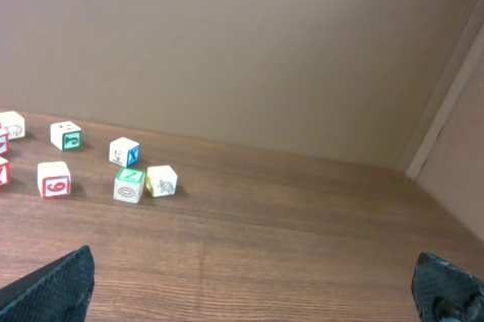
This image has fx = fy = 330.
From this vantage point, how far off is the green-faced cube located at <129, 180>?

roughly 402 millimeters

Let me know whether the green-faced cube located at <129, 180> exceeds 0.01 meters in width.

yes

